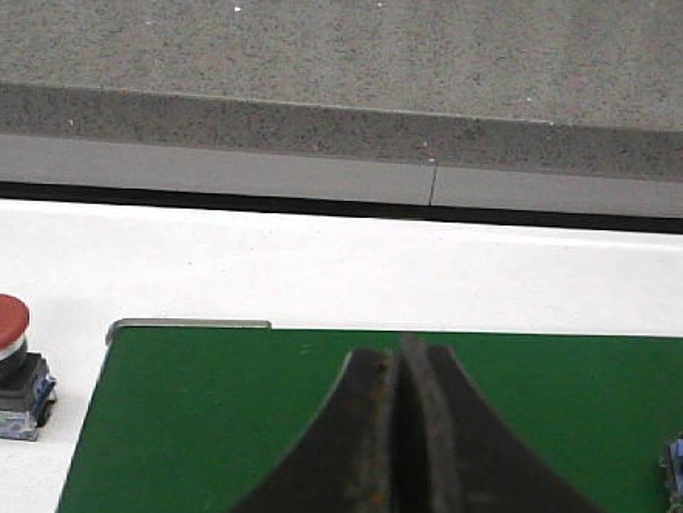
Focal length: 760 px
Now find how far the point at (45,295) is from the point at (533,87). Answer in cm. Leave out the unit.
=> 36.9
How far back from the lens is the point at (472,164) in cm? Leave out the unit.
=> 54.8
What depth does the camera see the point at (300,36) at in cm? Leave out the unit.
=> 60.4
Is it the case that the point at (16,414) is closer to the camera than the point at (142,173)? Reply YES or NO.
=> YES.
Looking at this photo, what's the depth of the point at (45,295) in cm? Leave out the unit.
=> 50.4
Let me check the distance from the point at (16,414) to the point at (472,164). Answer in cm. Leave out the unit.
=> 33.1
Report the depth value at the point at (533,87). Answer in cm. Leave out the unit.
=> 55.6
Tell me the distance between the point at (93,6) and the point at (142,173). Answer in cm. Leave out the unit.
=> 15.9
